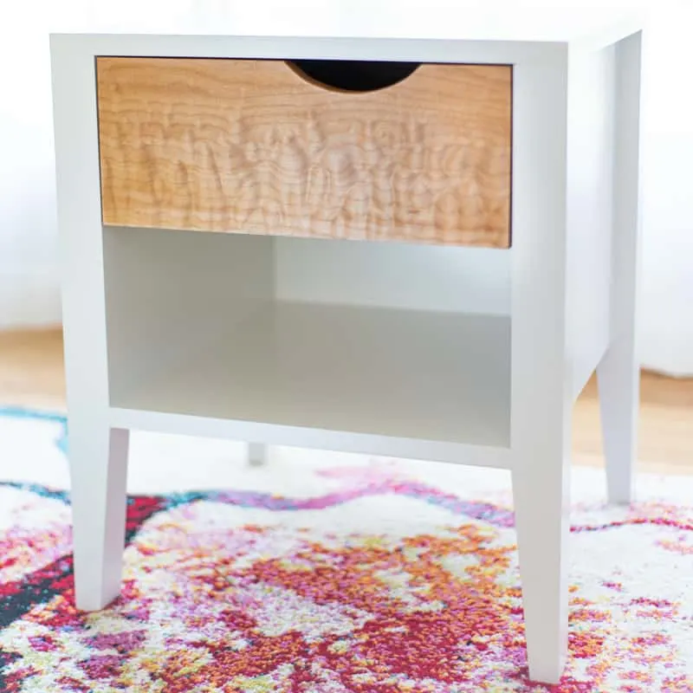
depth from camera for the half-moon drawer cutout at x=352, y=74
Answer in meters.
The half-moon drawer cutout at x=352, y=74 sits about 2.060 m away.
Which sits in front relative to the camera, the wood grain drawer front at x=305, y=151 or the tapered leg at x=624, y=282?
It's the wood grain drawer front.
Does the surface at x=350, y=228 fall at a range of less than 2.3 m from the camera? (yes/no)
Yes.
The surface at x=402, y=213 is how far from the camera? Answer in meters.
The depth is 1.736 m.
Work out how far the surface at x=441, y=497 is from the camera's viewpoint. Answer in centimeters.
The depth is 218.8 cm.
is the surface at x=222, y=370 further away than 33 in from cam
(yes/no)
Yes.
